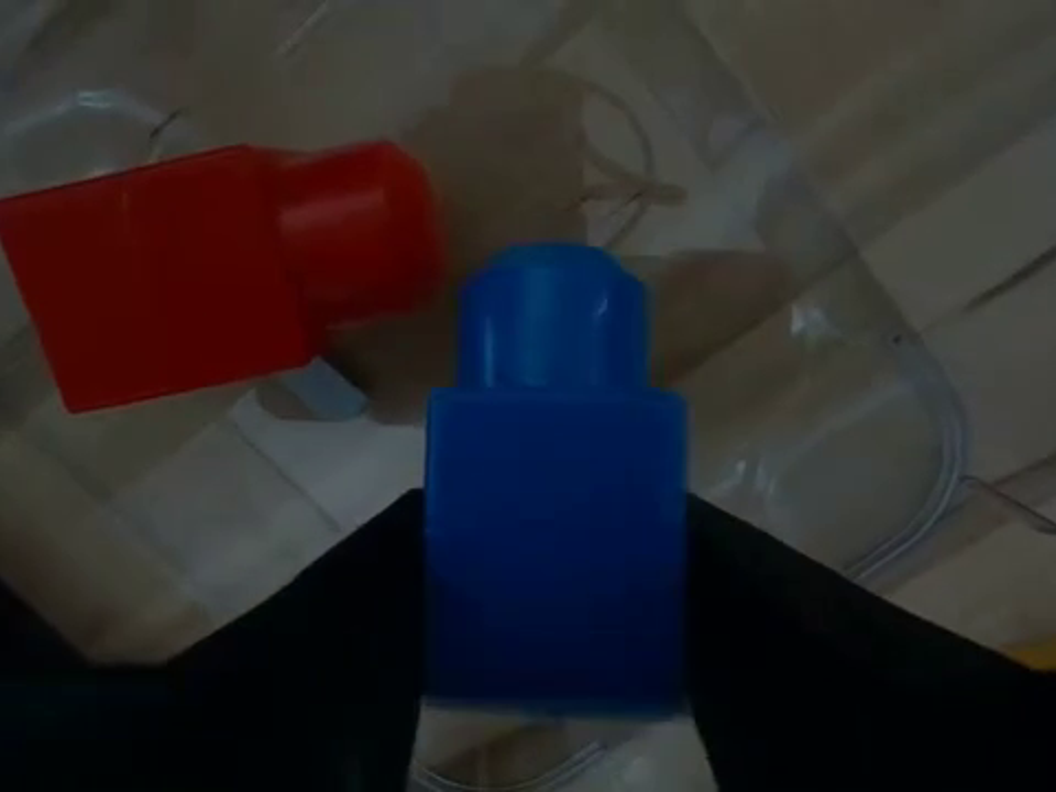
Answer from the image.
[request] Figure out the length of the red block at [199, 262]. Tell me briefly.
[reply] Around 62 mm, longest side.
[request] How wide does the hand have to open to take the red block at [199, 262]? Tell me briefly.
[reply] About 32 mm.
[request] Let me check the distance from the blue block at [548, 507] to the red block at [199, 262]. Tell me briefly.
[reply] Looks like 60 mm.
